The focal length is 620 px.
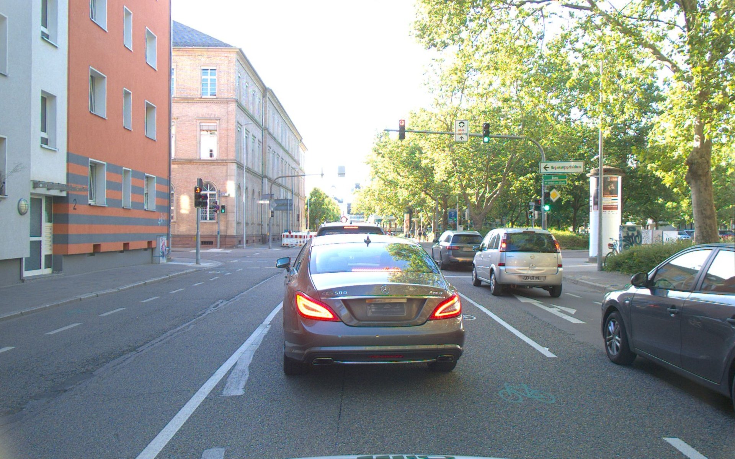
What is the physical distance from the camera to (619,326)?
742cm

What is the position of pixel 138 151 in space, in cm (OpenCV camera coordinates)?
(-889, -268, 2340)

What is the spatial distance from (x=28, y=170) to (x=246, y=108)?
33.7m

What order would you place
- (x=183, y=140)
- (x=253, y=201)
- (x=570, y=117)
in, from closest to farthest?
(x=183, y=140) → (x=570, y=117) → (x=253, y=201)

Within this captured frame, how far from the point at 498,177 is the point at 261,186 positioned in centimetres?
2312

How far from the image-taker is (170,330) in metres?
9.60

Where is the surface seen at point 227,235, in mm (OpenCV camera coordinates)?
(-10434, 640, 44094)

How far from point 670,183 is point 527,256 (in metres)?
11.6

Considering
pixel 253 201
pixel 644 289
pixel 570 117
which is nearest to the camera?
pixel 644 289

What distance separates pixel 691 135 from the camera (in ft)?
61.0

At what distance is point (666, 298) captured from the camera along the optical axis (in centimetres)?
633

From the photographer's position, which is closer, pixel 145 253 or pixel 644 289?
pixel 644 289

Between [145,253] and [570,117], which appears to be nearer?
[145,253]

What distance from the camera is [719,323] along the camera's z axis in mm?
5321

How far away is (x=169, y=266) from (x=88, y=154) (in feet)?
21.7

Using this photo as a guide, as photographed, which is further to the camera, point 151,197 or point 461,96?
point 461,96

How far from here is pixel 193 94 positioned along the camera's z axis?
145 feet

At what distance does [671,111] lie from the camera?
16.9m

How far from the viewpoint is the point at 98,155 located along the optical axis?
64.8 ft

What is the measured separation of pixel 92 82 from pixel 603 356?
18617 millimetres

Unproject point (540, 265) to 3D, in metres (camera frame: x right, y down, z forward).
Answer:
(3.89, 0.89, 14.43)

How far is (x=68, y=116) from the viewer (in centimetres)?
1784

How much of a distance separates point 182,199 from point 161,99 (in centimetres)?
1889
